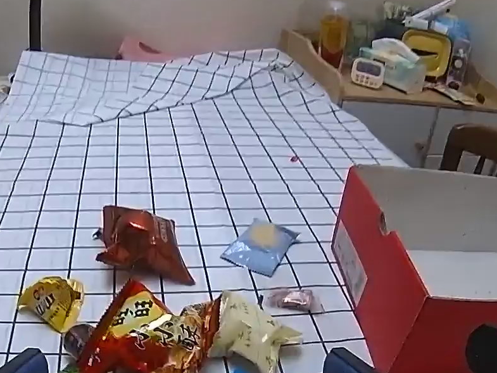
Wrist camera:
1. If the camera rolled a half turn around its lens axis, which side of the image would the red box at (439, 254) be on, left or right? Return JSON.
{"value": "left"}
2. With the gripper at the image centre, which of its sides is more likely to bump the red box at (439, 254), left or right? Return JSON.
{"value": "right"}
